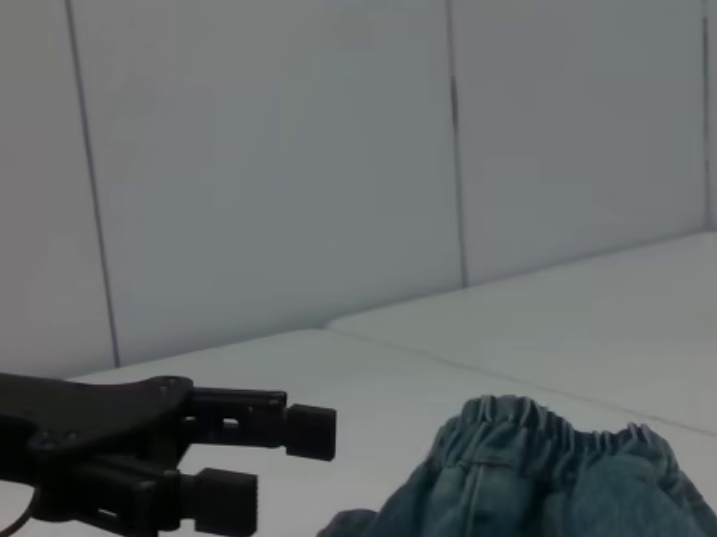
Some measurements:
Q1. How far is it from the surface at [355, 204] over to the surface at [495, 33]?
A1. 0.242m

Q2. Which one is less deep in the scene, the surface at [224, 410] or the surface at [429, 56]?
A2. the surface at [224, 410]

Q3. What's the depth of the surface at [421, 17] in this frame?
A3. 1.032m

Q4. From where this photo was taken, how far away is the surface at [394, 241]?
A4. 1.049m

